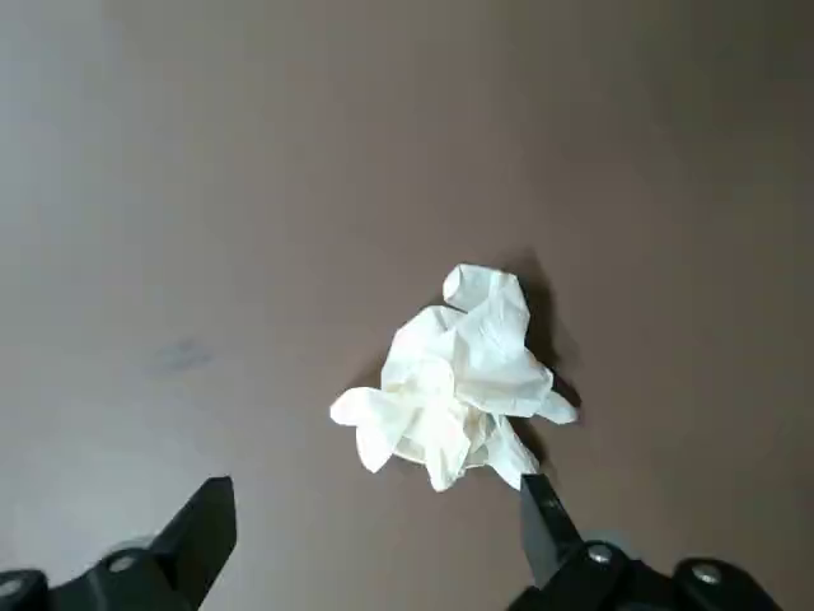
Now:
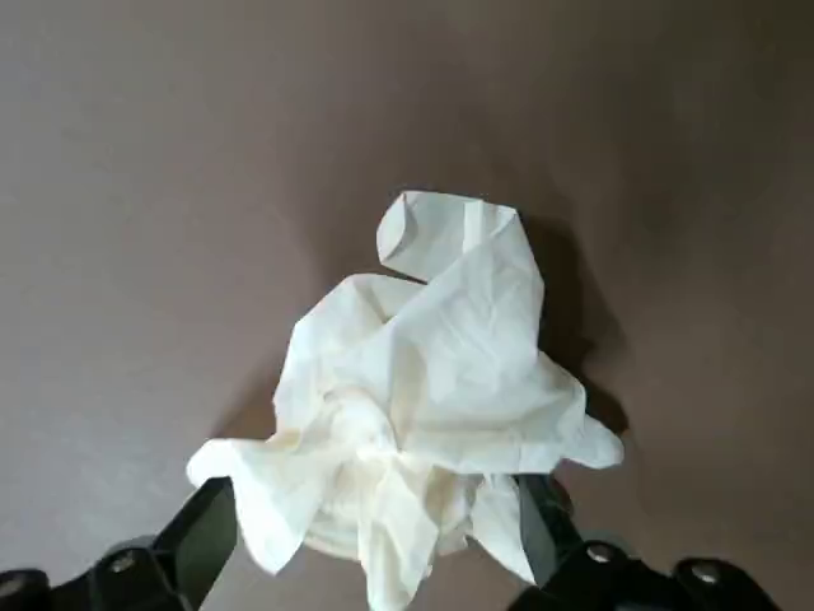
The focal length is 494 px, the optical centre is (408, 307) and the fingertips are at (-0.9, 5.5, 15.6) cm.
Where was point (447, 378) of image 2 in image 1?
[478, 360]
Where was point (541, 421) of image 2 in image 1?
[527, 389]
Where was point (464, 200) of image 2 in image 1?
[491, 270]
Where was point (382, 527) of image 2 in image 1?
[439, 441]
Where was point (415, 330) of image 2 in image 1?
[465, 332]
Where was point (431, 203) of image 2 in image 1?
[473, 270]
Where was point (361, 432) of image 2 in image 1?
[433, 385]
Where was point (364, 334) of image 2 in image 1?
[437, 334]
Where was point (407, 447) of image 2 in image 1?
[458, 393]
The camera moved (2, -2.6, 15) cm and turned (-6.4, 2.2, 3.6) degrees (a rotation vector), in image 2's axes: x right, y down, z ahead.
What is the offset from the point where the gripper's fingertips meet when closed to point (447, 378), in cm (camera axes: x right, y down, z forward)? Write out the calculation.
In image 1: (478, 360)
Lens distortion: small
With the camera's turn undone = (478, 360) rotated by (6.4, -2.2, -3.6) degrees = (460, 301)
Disparity in y = 301 - 378 = -77 px
Pixels from centre = 301 - 307 = -6 px
Depth = (focal length × move down - pixels from centre × move ahead) / disparity = (494 × (-2.6) - (-6) × 15) / (-77) = (-1284.4 - (-90)) / (-77) = -1194.4 / (-77) = 15.5 cm
Right of the camera = (x - centre x) × depth / focal length = (447 - 408) × 15.5 / 494 = 1.2 cm
Down from the camera = (y - centre y) × depth / focal length = (378 - 307) × 15.5 / 494 = 2.2 cm
From the fingertips = (right, down, depth) - fingertips = (1.2, 2.2, 15.5) - (-0.9, 5.5, 15.6) = (2.1, -3.3, -0.1) cm
If I closed now, would that point be between the fingertips? no
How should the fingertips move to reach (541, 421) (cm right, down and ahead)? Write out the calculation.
In image 1: (527, 389)
Lens distortion: small
With the camera's turn undone = (527, 389) rotated by (6.4, -2.2, -3.6) degrees = (509, 326)
Disparity in y = 326 - 421 = -95 px
Pixels from centre = 326 - 307 = 19 px
Depth = (focal length × move down - pixels from centre × move ahead) / disparity = (494 × (-2.6) - 19 × 15) / (-95) = (-1284.4 - 285) / (-95) = -1569.4 / (-95) = 16.5 cm
Right of the camera = (x - centre x) × depth / focal length = (541 - 408) × 16.5 / 494 = 4.4 cm
Down from the camera = (y - centre y) × depth / focal length = (421 - 307) × 16.5 / 494 = 3.8 cm
From the fingertips = (right, down, depth) - fingertips = (4.4, 3.8, 16.5) - (-0.9, 5.5, 15.6) = (5.3, -1.7, 0.9) cm
If I closed now, would that point be between the fingertips? no
